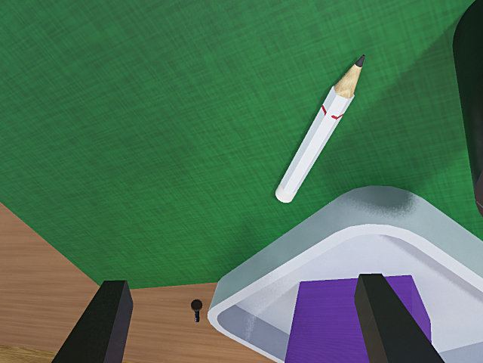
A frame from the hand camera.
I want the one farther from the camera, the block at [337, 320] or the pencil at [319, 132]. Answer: block
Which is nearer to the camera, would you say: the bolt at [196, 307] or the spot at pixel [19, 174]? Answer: spot at pixel [19, 174]
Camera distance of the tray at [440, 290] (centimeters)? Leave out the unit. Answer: 26.0
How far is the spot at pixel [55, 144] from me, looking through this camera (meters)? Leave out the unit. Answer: 0.260
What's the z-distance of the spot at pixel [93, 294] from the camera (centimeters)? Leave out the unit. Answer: 40.8
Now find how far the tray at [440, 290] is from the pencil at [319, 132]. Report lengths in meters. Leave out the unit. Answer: 0.141
